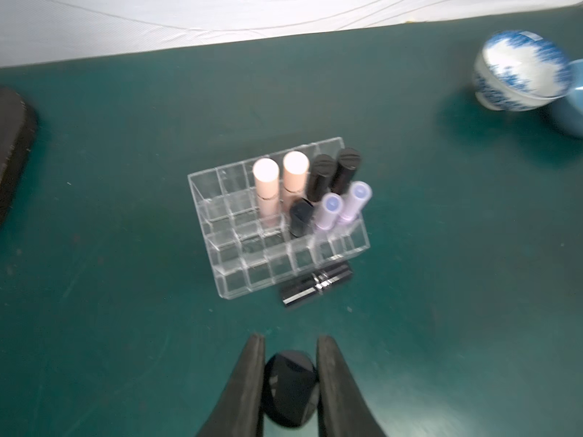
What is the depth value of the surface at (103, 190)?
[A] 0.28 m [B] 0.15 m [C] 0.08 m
A
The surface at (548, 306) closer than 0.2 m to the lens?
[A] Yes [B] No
B
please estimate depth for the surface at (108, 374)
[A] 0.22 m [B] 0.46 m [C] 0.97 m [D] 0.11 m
A
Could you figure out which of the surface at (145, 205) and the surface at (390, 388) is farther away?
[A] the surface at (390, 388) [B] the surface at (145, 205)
B
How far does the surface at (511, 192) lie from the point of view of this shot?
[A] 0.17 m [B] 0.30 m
B
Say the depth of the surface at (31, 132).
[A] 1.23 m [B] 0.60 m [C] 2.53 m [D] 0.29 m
D
